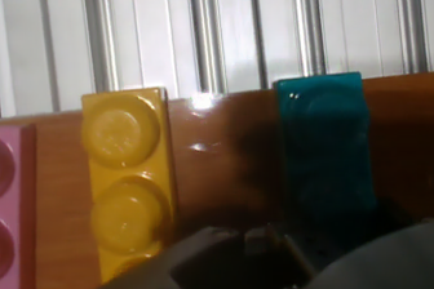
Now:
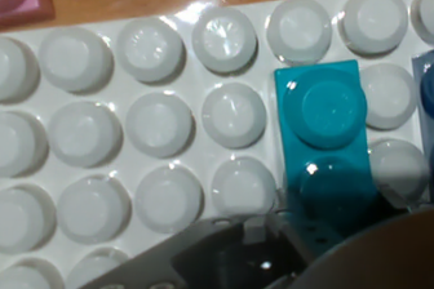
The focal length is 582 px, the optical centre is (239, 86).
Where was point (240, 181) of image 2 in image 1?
out of view
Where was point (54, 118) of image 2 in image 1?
out of view
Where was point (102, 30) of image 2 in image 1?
out of view
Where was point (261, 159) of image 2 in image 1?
out of view
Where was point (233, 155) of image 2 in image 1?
out of view
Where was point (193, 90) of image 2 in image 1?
out of view
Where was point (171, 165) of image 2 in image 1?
out of view
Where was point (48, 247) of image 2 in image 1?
out of view
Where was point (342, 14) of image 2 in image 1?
out of view
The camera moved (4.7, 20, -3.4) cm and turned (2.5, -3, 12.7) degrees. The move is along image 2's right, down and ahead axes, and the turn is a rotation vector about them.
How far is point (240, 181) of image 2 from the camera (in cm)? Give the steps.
In image 1: out of view, so can't triangulate
Depth by eye ≈ 24.3 cm
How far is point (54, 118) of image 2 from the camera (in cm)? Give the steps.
In image 1: out of view, so can't triangulate
Depth by eye ≈ 24.1 cm
